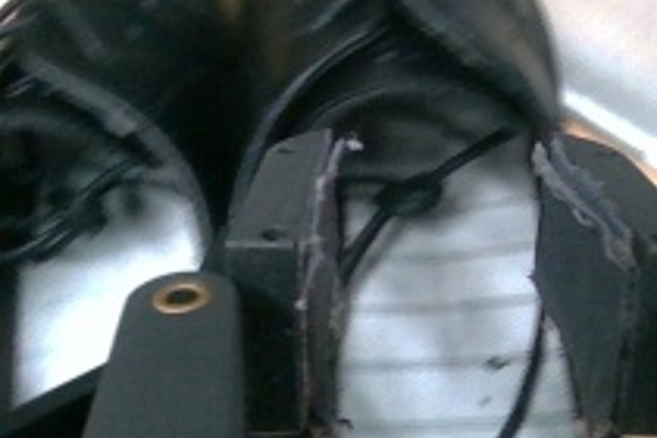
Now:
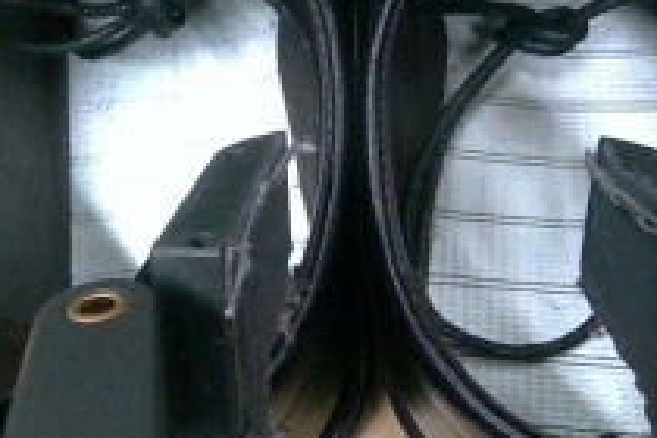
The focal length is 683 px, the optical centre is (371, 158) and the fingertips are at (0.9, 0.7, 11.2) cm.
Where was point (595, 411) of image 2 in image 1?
out of view
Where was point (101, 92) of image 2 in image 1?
[49, 294]
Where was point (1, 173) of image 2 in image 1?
out of view
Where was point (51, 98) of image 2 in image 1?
[1, 306]
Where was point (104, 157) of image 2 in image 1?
[51, 350]
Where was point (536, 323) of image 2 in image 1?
out of view
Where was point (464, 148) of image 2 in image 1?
[366, 304]
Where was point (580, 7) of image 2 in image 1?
[433, 170]
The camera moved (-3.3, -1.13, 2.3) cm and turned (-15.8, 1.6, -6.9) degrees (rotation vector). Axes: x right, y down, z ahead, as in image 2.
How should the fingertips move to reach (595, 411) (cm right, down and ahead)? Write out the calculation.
Match in image 1: out of view, so can't triangulate
Depth by eye ≈ 16.7 cm
Right of the camera = (x - centre x) * depth / focal length = (595 - 371) * 16.7 / 683 = 5.5 cm
Down from the camera = (y - centre y) * depth / focal length = (411 - 158) * 16.7 / 683 = 6.2 cm
Offset = (right, down, depth) - fingertips = (5.5, 6.2, 16.7) - (0.9, 0.7, 11.2) = (4.6, 5.5, 5.5) cm
Would closing now pinch that exact spot? no
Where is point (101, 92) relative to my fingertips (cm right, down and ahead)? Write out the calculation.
Match in image 1: (49, 294)
Lens distortion: small
With the camera's turn undone = (49, 294) rotated by (15.8, -1.6, 6.9) degrees = (25, 64)
Parallax in x = 25 - 101 = -76 px
Pixels from centre = 25 - 371 = -346 px
Depth = (focal length * move right - pixels from centre * move ahead) / parallax = (683 * (-3.3) - (-346) * 2.3) / (-76) = (-2253.9 - (-795.8)) / (-76) = -1458.1 / (-76) = 19.2 cm
Right of the camera = (x - centre x) * depth / focal length = (101 - 371) * 19.2 / 683 = -7.6 cm
Down from the camera = (y - centre y) * depth / focal length = (92 - 158) * 19.2 / 683 = -1.9 cm
Offset = (right, down, depth) - fingertips = (-7.6, -1.9, 19.2) - (0.9, 0.7, 11.2) = (-8.5, -2.6, 8.0) cm
Would closing now pinch that exact spot? no
